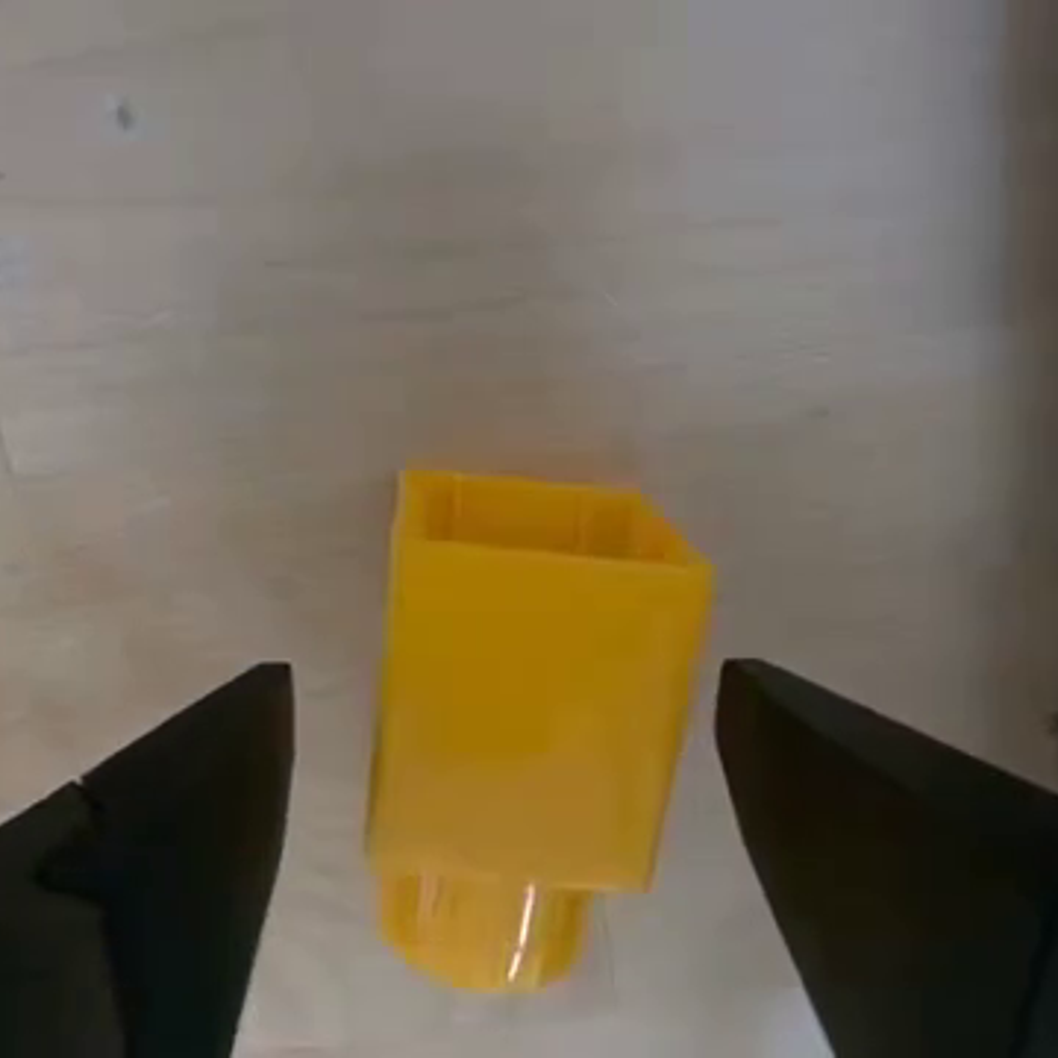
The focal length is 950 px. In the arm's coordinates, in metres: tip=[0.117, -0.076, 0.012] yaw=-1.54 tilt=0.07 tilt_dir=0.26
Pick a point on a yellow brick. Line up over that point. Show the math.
Yellow brick: pixel (539, 721)
Spot straight below the gripper: (501, 695)
Error right in the image ≈ 0.002 m
Error up in the image ≈ 0.006 m, ignoring height (the point only appears below the landing spot because of the viewpoint)
Image right, in the arm's axes = (cos(yaw), sin(yaw)) = (cos(-1.54), sin(-1.54)) = (0.031, -1.000)
Image up, in the arm's axes = (-sin(yaw), cos(yaw)) = (1.000, 0.031)
Move = error right · image right + error up · image up = 0.002 · (0.031, -1.000) + 0.006 · (1.000, 0.031) = (0.006, -0.002) m
Goal = tip + move = (0.117, -0.076) + (0.006, -0.002) = (0.123, -0.078) m
Distance to move = √(0.006² + (-0.002)²) = 0.006 m
Lined up already (within 0.02 m)? 0.006 < 0.02, so yes
